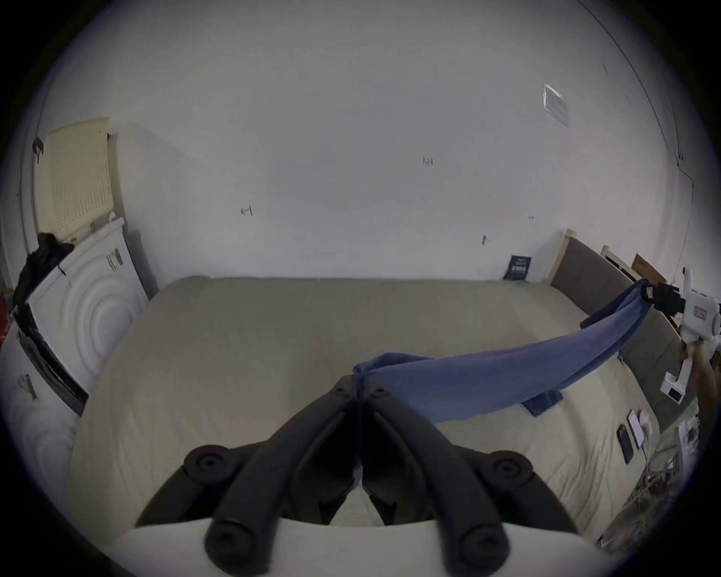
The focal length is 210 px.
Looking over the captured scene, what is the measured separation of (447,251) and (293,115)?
0.781 m

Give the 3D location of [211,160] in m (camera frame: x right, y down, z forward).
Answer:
(-0.526, -0.452, 0.536)

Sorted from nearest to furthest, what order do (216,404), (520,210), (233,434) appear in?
1. (233,434)
2. (216,404)
3. (520,210)

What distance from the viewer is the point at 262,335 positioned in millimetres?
538

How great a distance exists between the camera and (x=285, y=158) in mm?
586

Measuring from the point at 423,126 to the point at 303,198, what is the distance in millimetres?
484

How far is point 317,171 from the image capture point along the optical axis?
0.625 m

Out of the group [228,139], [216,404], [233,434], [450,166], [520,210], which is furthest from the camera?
[520,210]

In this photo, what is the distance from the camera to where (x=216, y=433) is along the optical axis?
0.296 m

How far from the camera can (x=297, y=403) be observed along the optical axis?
1.275ft

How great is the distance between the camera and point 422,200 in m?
0.720

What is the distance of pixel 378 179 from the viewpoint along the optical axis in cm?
66.4

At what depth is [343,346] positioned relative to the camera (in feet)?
1.757

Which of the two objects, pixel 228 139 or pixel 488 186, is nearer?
pixel 228 139

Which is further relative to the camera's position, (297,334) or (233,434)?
(297,334)

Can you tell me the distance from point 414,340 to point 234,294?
62.4 cm

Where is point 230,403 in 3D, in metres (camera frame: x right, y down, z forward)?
(-0.280, 0.244, 0.359)

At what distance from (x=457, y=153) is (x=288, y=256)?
0.744 m

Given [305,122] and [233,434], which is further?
[305,122]

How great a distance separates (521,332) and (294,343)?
0.736 m

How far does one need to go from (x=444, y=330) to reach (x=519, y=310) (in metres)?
0.404

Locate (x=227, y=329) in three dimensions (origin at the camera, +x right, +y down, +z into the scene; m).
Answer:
(-0.389, 0.117, 0.537)

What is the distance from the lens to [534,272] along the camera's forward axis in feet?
3.212
